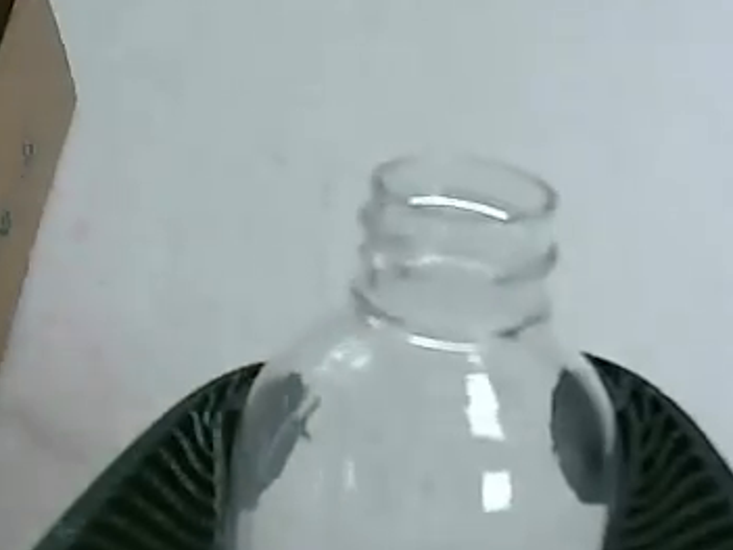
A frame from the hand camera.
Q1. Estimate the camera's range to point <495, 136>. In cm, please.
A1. Roughly 36.1 cm from the viewpoint.

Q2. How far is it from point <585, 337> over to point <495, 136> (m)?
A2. My estimate is 0.089 m.

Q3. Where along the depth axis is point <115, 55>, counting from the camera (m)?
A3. Estimated at 0.366 m.

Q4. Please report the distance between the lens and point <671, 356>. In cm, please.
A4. 31.9 cm from the camera.

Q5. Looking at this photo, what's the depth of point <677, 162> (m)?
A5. 0.363 m, roughly.

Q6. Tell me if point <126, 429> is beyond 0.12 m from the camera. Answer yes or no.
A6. Yes

